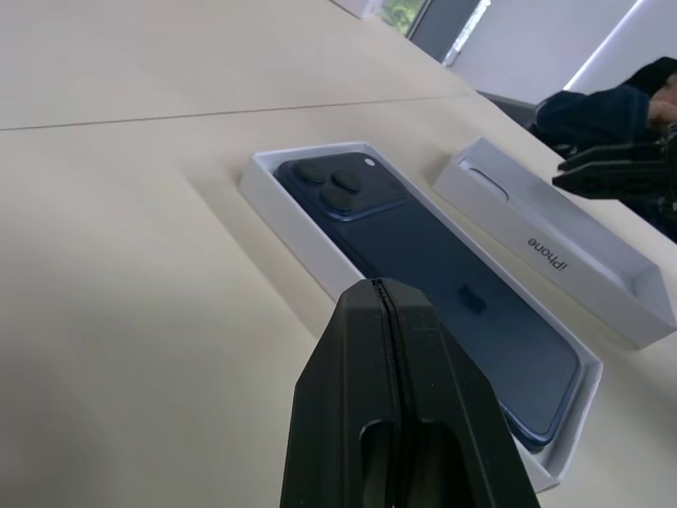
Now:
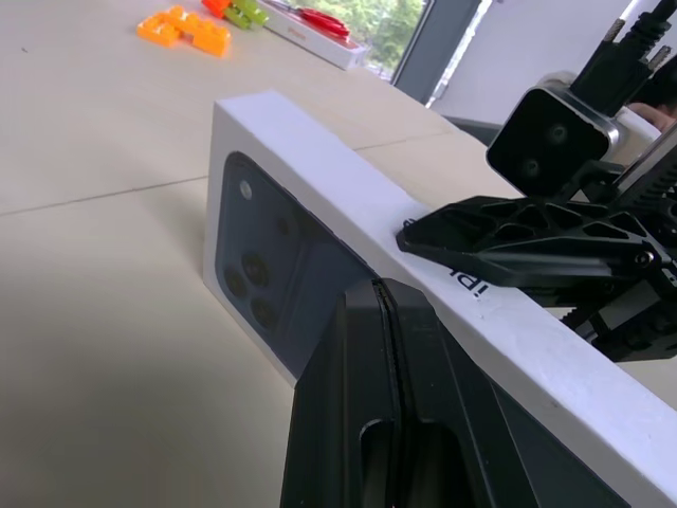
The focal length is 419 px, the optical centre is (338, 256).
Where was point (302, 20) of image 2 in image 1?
out of view
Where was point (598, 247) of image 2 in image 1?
moved
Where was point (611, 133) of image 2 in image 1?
out of view
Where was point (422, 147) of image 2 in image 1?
[441, 108]
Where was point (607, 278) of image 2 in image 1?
out of view
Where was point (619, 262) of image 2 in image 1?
out of view
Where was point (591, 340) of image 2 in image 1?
out of view
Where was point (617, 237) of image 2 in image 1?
out of view
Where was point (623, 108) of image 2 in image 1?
out of view
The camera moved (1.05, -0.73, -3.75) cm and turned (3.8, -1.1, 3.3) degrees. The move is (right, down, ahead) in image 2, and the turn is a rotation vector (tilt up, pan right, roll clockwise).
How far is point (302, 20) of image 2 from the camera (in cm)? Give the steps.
Match in image 1: out of view, so can't triangulate
Estimated depth: about 57.9 cm
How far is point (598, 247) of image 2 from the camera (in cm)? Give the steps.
Match in image 1: it moved, so can't triangulate
Estimated depth: about 11.6 cm
